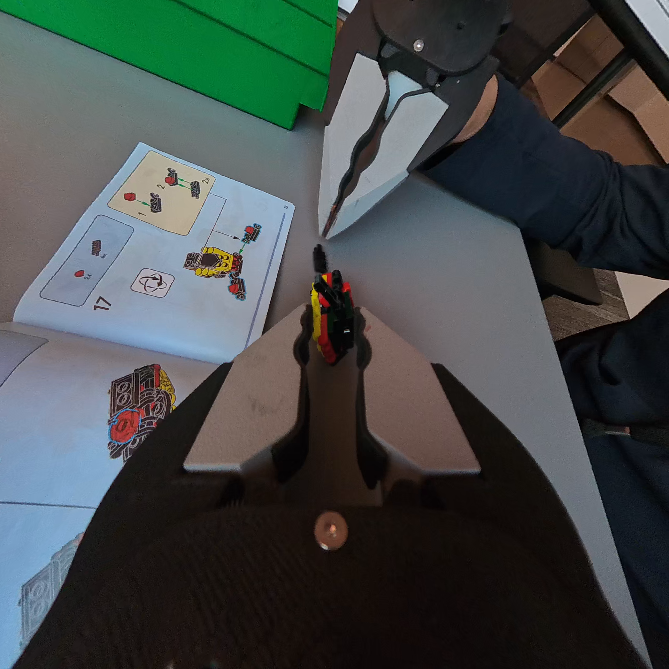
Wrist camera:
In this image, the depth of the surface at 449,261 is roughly 25.9 cm.
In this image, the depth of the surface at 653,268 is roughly 30.6 cm.
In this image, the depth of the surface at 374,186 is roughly 17.5 cm.
